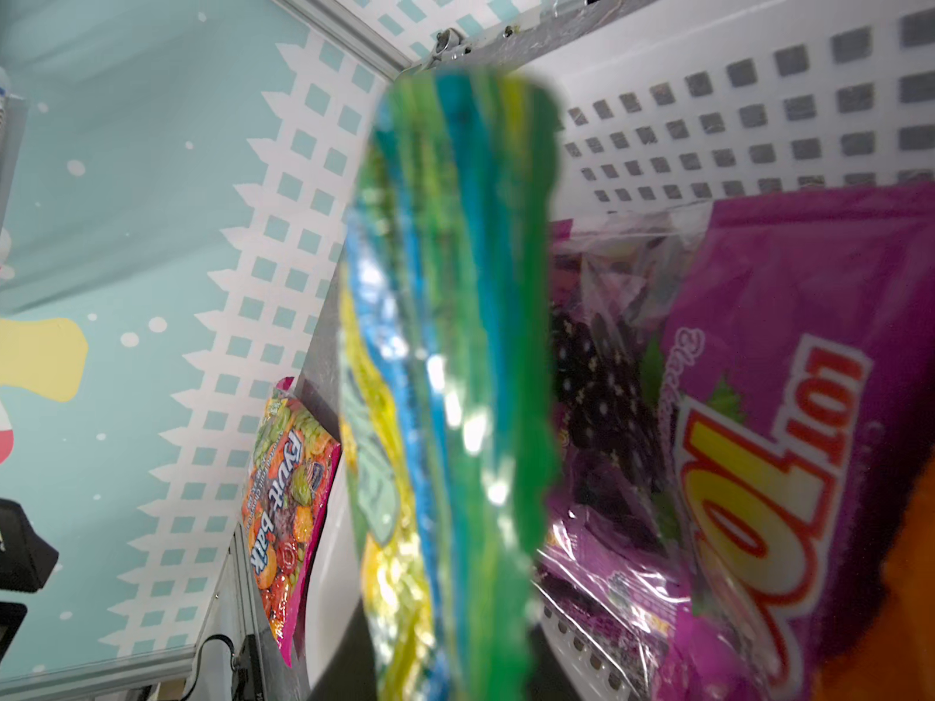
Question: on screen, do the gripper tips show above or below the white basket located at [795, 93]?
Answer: below

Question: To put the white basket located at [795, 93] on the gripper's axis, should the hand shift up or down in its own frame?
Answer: up

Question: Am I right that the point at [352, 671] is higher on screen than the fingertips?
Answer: no

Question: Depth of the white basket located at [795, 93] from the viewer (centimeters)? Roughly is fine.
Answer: roughly 10 centimetres

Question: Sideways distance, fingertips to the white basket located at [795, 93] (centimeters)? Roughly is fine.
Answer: right: 9 centimetres

